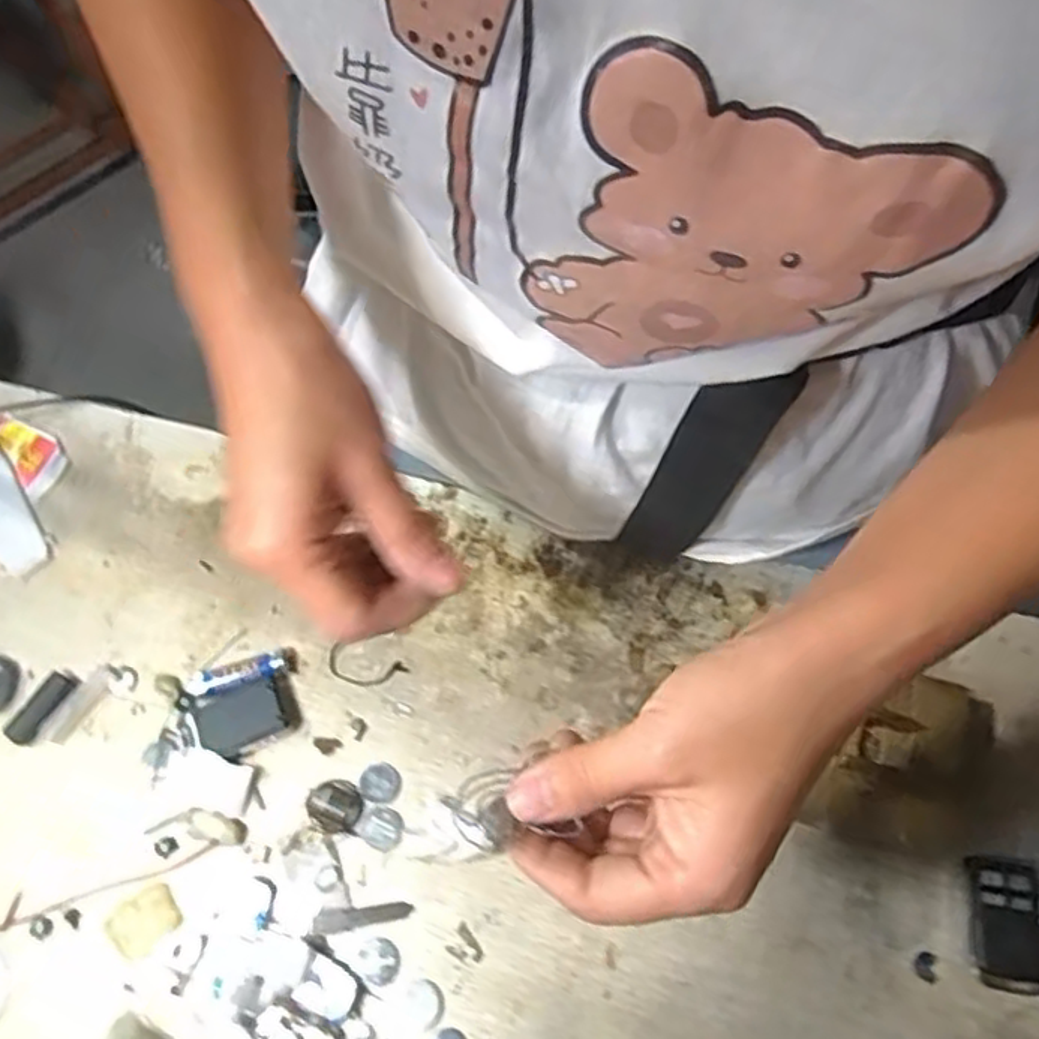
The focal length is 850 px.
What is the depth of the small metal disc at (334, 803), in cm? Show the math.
Edges: (305, 806), (365, 806)
Physical span ≈ 2.9 cm
Span in the image = 365 - 305 = 60 px
Distance = focal length × physical span / span in the image = 850 × 2.9 / 60 = 41.1 cm
